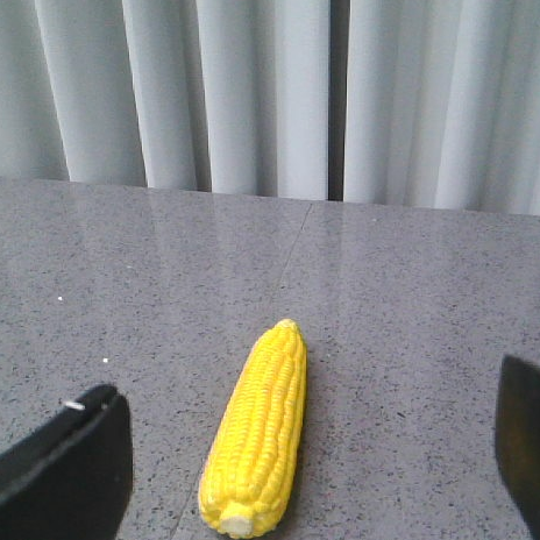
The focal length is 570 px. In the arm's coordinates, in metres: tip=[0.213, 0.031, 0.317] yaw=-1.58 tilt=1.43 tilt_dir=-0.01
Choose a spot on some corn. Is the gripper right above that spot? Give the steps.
Corn: at (251, 463)
Going straight down, the gripper lands: below the picture
Offset right in the picture ≈ -0.039 m
Offset up in the picture ≈ 0.133 m
Picture right, in the arm's axes = (cos(yaw), sin(yaw)) = (cos(-1.58), sin(-1.58)) = (-0.009, -1.000)
Picture up, in the arm's axes = (-sin(yaw), cos(yaw)) = (1.000, -0.009)
Move = offset right × picture right + offset up × picture up = -0.039 × (-0.009, -1.000) + 0.133 × (1.000, -0.009) = (0.133, 0.038) m
New position = tip + move = (0.213, 0.031) + (0.133, 0.038) = (0.346, 0.069) m
Length of the move = √(0.133² + 0.038²) = 0.138 m
Lined up (within 0.02 m)? 0.138 ≥ 0.02, so no
